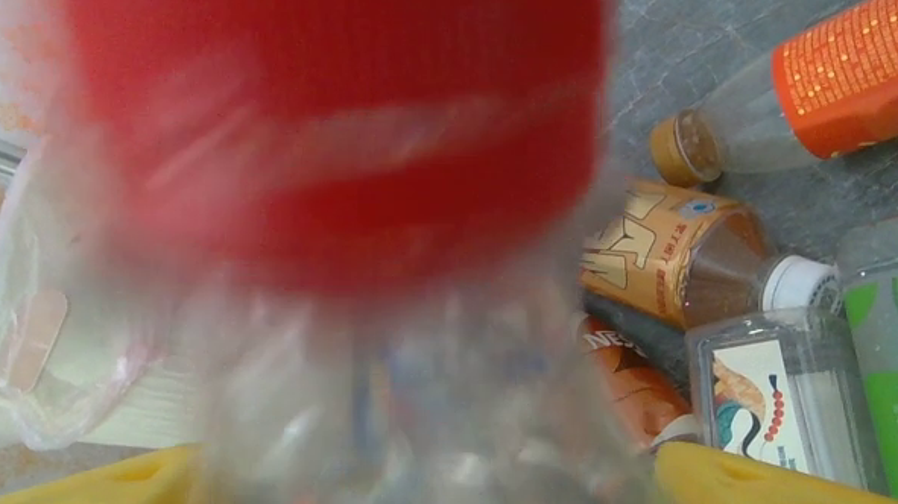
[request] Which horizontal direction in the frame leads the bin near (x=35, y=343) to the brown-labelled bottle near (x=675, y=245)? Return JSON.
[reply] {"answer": "right"}
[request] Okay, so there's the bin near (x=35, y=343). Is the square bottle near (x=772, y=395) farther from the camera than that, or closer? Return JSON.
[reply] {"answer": "closer"}
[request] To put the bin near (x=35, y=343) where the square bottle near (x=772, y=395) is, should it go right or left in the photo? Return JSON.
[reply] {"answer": "right"}
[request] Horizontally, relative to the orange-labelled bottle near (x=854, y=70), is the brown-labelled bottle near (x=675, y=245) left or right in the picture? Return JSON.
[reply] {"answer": "left"}
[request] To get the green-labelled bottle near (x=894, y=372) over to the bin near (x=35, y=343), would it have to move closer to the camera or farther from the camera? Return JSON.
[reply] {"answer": "farther"}
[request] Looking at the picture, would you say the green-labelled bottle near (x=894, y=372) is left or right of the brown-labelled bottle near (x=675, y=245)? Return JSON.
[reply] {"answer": "right"}
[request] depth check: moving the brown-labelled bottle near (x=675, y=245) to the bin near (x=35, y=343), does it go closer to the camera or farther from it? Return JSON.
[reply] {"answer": "farther"}
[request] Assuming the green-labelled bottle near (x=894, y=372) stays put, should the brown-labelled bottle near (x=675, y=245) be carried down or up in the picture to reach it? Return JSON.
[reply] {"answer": "down"}
